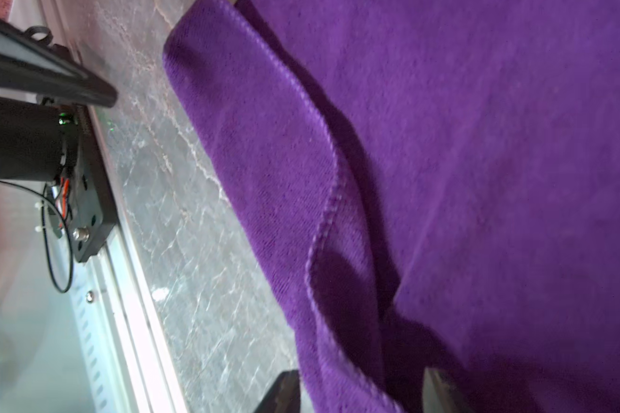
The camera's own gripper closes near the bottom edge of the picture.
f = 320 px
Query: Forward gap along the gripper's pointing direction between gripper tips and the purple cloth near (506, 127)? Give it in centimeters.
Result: 3.7 centimeters.
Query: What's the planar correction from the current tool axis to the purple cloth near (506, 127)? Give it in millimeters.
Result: 46 millimeters right and 65 millimeters up.
